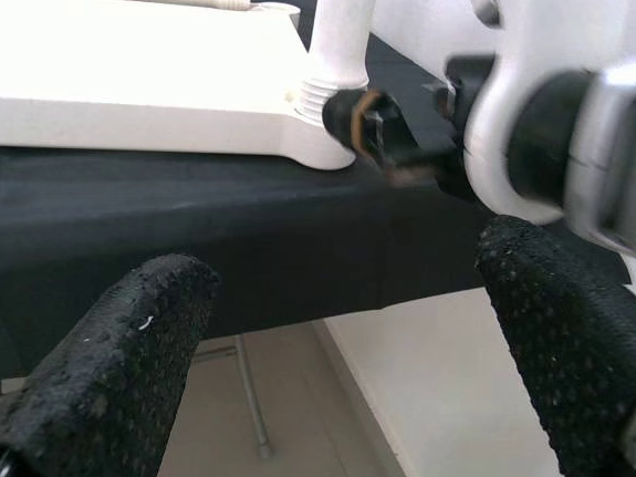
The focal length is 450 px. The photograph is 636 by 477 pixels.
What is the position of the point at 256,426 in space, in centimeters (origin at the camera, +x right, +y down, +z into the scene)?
(-11.4, 34.7, 84.0)

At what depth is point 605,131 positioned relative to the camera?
11.9cm

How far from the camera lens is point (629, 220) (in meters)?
0.123

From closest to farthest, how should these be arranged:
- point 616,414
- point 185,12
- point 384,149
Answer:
point 616,414 < point 384,149 < point 185,12

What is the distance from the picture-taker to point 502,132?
14.5cm

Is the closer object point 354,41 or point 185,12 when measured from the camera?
point 354,41

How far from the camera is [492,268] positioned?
0.306ft

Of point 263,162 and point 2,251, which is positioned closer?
point 2,251

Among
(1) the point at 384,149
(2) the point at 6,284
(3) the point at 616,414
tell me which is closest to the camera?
(3) the point at 616,414

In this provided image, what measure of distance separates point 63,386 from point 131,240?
0.205 meters

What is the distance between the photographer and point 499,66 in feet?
0.472

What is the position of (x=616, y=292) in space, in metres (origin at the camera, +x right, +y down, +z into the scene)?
(0.046, 0.008, 0.070)

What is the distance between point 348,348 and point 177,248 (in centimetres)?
60.2

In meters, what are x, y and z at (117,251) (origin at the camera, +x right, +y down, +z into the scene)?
(-0.110, 0.007, 0.250)

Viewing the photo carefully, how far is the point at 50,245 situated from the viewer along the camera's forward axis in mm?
239

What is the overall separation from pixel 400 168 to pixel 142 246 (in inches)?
5.98

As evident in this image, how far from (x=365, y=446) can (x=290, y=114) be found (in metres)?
0.740

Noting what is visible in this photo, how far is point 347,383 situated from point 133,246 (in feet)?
2.097

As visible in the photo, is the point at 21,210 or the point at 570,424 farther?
the point at 21,210

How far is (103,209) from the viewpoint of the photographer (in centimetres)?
24.5

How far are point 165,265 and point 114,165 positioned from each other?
21.9cm

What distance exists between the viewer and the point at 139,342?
0.220 feet

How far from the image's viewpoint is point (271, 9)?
1.853 feet
